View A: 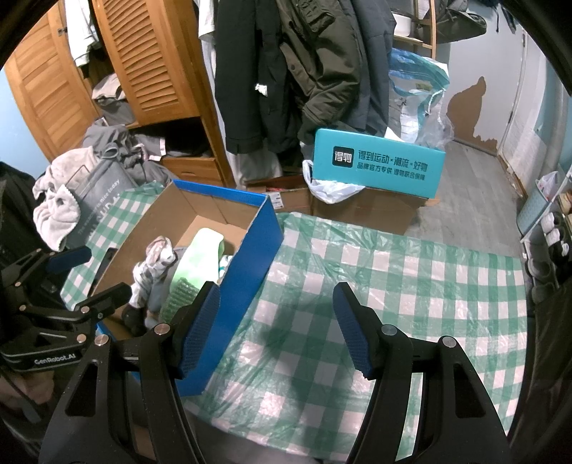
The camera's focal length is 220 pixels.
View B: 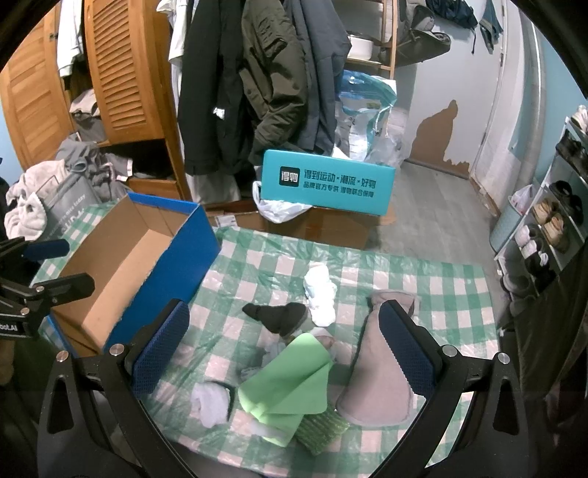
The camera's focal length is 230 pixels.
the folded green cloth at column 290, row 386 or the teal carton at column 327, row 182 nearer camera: the folded green cloth
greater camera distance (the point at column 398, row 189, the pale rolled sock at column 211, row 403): the point at column 398, row 189
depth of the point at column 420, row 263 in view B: 38 cm
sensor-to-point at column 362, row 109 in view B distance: 48 cm
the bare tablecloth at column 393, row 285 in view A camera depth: 33 cm
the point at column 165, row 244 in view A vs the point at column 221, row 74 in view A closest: the point at column 165, row 244 in view A
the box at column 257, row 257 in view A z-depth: 31 cm
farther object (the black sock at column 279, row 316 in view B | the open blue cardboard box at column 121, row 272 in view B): the open blue cardboard box
